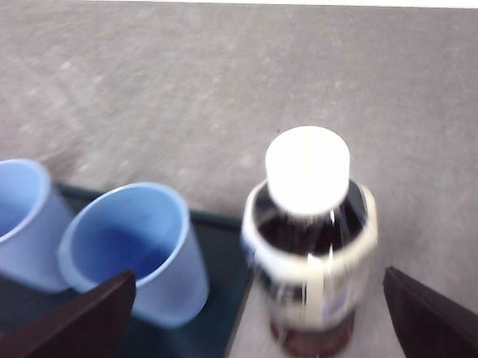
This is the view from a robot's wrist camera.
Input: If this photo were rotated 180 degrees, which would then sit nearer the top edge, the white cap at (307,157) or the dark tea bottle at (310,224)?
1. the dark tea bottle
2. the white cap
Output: 1
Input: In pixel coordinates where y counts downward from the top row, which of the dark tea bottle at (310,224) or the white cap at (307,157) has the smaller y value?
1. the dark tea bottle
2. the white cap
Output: 2
